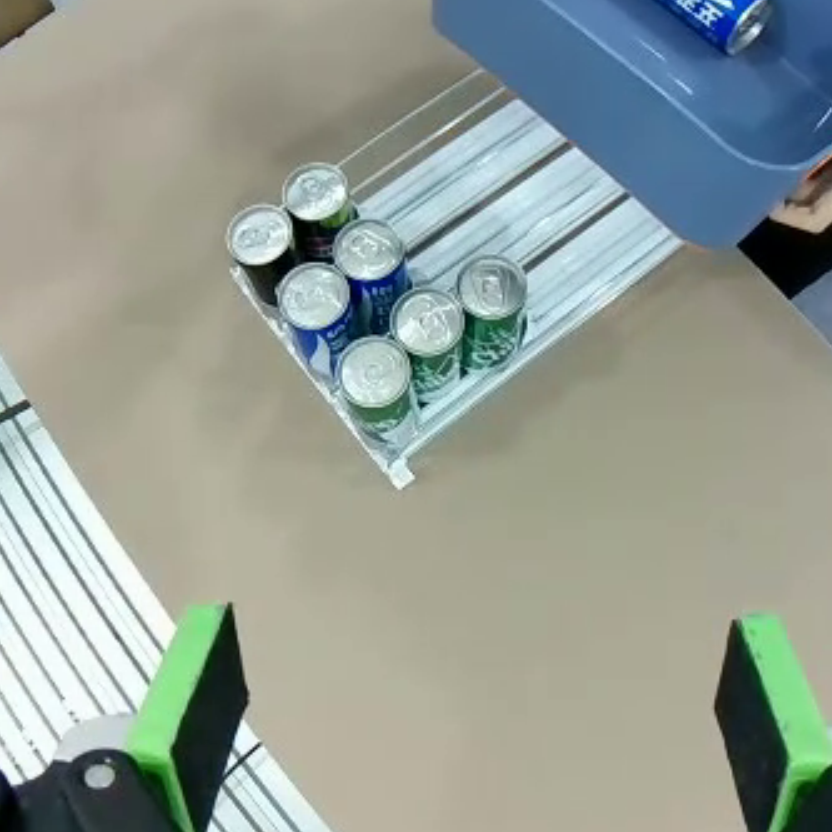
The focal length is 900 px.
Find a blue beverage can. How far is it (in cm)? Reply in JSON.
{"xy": [313, 296], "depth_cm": 63.3}
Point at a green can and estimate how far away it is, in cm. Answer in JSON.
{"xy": [376, 371], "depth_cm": 61.8}
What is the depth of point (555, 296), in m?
0.780
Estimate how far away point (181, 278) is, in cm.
79.6
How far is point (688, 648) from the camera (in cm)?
69.1
